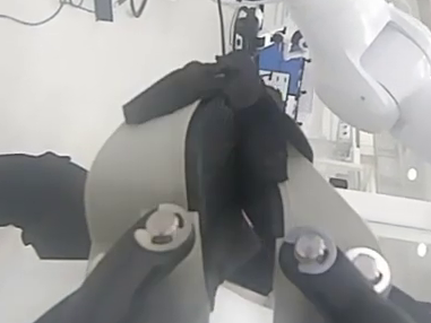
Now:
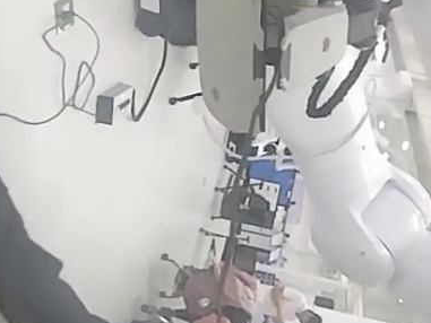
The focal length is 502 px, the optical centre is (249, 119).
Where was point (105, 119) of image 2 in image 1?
[105, 15]
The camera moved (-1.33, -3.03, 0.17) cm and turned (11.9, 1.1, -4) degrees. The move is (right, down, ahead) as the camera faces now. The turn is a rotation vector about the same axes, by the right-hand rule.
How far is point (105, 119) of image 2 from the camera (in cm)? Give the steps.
In image 1: (105, 15)
Lens distortion: small
Corrected for the turn = (105, 15) rotated by (-11.9, -1.1, 4) degrees = (102, 110)
Shift in y = 110 - 119 = -9 px, too small to triangulate
Depth by eye: about 227.9 cm
